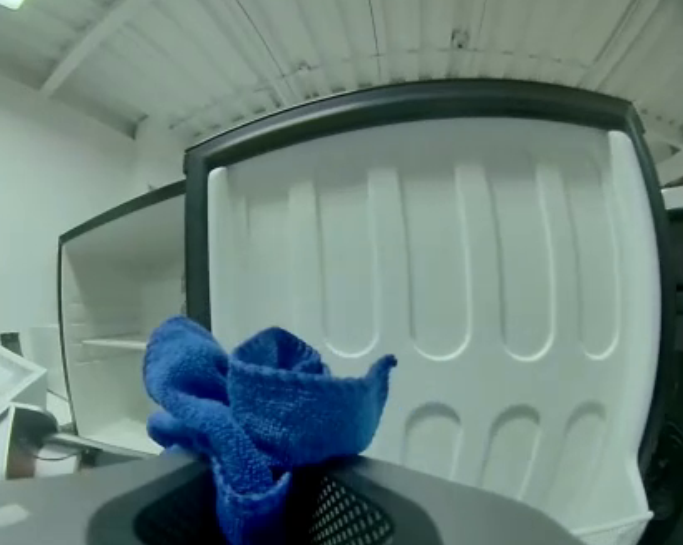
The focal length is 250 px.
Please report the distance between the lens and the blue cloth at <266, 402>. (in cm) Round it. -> About 7 cm
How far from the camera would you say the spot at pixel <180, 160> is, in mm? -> About 2210 mm
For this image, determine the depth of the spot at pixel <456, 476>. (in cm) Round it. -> About 15 cm
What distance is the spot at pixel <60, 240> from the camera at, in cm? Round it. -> About 31 cm
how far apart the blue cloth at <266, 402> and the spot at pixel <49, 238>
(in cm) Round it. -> About 212 cm
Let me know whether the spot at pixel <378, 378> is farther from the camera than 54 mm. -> Yes
